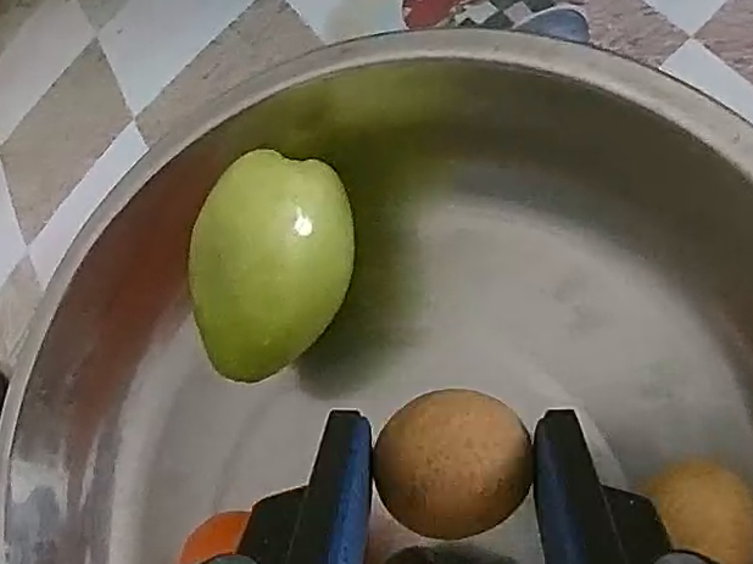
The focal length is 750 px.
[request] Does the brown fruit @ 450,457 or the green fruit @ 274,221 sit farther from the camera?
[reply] The green fruit.
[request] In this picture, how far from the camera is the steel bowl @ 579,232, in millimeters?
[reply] Roughly 160 millimeters.
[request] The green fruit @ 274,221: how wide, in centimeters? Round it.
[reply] Roughly 4 centimeters.
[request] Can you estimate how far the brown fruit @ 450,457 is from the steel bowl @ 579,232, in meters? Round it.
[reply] Roughly 0.07 meters.
